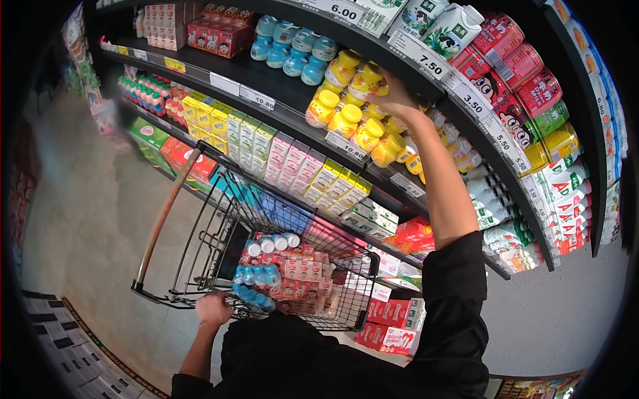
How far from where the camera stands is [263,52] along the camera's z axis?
414 mm

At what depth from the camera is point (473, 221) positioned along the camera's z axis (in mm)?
222

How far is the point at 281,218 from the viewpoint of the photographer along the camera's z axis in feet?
2.822

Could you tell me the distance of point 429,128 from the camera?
272mm

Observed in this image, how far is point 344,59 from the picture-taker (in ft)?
1.071

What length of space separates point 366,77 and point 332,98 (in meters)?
0.083

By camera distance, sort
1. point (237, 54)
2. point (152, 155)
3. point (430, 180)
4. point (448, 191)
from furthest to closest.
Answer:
1. point (152, 155)
2. point (237, 54)
3. point (430, 180)
4. point (448, 191)

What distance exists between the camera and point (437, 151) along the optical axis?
263mm

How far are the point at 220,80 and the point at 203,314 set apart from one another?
570 millimetres

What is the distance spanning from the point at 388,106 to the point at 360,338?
1.370 meters

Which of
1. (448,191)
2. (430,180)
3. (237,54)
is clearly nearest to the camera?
(448,191)

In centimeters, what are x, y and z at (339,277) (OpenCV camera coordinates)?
(11.9, 50.7, 132.7)

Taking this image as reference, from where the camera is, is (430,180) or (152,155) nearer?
(430,180)

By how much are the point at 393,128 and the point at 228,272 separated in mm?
748

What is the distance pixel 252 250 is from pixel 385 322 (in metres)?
0.926

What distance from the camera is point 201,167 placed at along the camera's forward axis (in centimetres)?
82.1

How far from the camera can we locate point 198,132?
1.928 ft

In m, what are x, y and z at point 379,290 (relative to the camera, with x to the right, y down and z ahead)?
(0.360, 0.551, 1.172)

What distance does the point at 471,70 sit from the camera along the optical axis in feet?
0.583

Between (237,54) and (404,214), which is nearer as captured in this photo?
(237,54)

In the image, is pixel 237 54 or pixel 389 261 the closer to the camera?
pixel 237 54

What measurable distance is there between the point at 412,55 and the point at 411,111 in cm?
10.0

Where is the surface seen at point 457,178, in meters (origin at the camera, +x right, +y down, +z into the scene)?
(0.193, -0.035, 0.245)
